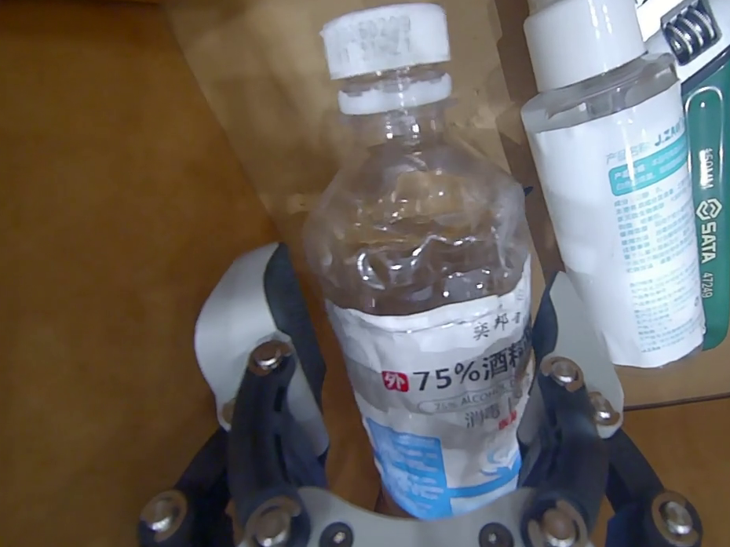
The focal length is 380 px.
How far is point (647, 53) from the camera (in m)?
0.12
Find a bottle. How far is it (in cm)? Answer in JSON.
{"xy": [418, 230], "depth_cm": 9.5}
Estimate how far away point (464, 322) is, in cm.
10.1
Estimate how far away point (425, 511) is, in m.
0.13
